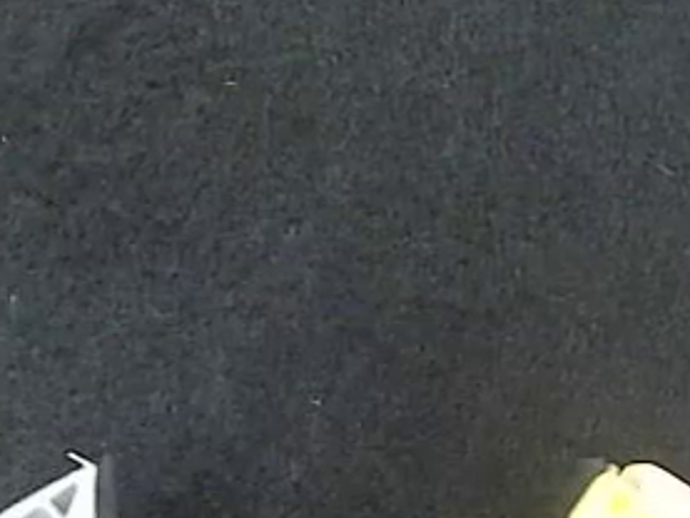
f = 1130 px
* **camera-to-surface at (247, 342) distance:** 18cm
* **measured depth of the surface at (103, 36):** 18cm
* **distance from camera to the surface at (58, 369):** 17cm
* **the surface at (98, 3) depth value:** 18cm
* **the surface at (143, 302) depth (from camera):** 18cm
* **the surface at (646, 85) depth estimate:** 23cm
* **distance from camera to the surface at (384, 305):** 19cm
